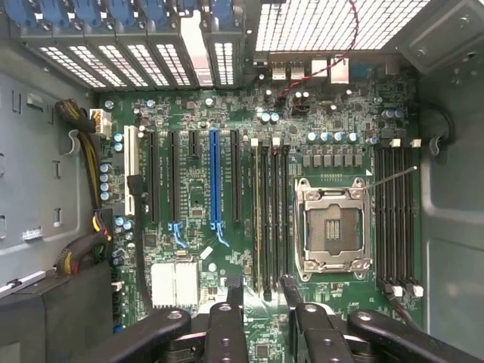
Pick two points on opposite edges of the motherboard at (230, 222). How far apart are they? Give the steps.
Actual span ≈ 30.7 cm
Opposite edges: (114, 229), (419, 211)
Span in pixels = √((419 − 114)² + (229 − 211)²) = 306 px
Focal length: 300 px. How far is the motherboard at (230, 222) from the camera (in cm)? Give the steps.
Depth = focal length × actual span / span in pixels = 300 × 30.7 / 306 = 30.1 cm
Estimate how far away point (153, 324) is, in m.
0.092
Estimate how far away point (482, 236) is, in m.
0.232
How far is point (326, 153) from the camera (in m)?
0.302
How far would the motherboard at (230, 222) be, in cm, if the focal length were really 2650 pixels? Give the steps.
Depth = focal length × actual span / span in pixels = 2650 × 30.7 / 306 = 265.9 cm
